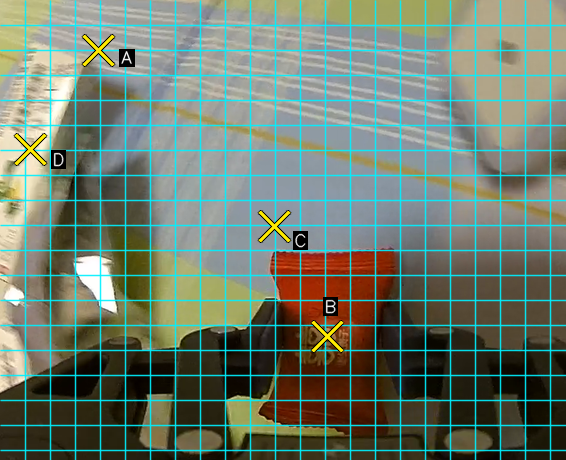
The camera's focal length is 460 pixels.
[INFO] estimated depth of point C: 202 millimeters
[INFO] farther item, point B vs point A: point A
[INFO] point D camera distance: 208 millimeters
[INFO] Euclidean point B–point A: 248 millimeters
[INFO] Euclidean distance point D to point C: 132 millimeters
